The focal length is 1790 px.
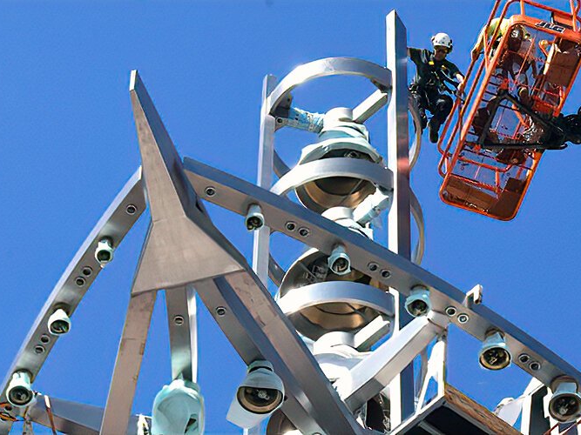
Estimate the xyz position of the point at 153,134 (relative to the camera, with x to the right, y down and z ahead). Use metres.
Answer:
(-1.07, -0.65, 14.10)

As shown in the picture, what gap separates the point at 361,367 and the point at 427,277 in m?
1.70

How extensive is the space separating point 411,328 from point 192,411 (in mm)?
2598

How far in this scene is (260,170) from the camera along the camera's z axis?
892 inches

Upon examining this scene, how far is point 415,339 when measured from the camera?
16.6 meters

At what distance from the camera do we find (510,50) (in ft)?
95.4

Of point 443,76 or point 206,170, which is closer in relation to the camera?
point 206,170

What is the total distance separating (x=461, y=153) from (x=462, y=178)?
2.09 feet

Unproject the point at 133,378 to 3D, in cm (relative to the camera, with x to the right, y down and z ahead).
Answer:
(-133, 138, 1542)

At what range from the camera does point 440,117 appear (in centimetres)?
2977

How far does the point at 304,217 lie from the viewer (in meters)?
15.9

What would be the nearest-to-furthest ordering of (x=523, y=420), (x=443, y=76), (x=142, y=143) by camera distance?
1. (x=142, y=143)
2. (x=523, y=420)
3. (x=443, y=76)

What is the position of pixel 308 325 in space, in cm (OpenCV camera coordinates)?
(21, 124, 2049)

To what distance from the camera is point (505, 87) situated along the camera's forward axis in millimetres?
29388

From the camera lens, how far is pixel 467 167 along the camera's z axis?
3033 centimetres

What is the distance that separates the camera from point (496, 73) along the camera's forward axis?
29337 mm

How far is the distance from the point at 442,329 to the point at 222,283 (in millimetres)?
2384

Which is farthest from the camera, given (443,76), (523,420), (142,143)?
(443,76)

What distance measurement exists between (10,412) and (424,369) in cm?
647

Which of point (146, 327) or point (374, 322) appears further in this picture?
point (374, 322)

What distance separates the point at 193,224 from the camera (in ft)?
47.1

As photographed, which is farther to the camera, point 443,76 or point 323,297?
point 443,76

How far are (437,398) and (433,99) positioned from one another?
45.4 feet
